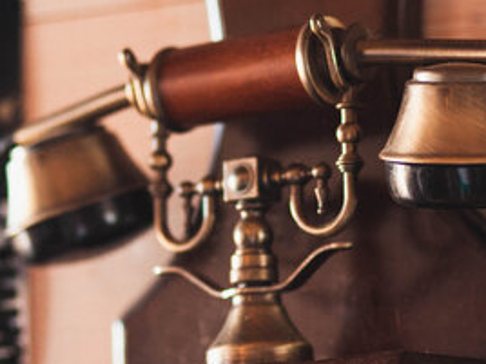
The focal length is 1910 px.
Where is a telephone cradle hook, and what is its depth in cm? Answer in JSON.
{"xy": [258, 316], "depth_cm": 80.8}
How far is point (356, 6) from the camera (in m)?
0.858
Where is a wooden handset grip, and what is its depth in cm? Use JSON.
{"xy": [229, 78], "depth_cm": 81.8}
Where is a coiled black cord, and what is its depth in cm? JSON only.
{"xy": [0, 326], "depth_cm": 94.3}
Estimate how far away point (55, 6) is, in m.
0.979
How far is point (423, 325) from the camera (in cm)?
83.4
